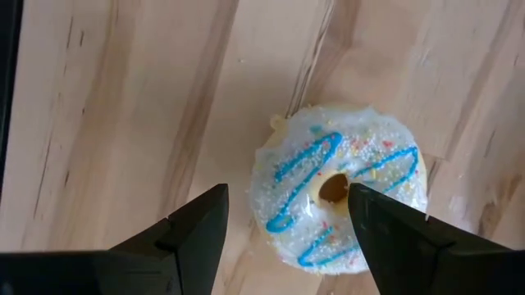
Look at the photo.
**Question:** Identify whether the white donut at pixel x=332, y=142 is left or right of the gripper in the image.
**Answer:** The white donut? right.

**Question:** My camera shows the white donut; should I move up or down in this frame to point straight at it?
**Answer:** Direction: up.

